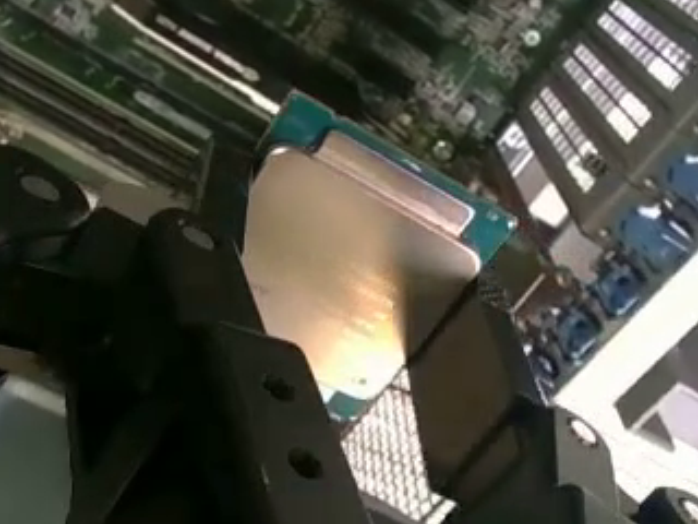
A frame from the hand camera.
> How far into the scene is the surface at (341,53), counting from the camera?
0.353 m.
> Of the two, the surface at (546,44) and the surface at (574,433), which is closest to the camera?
The surface at (574,433).
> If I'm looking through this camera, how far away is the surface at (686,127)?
0.259 m.
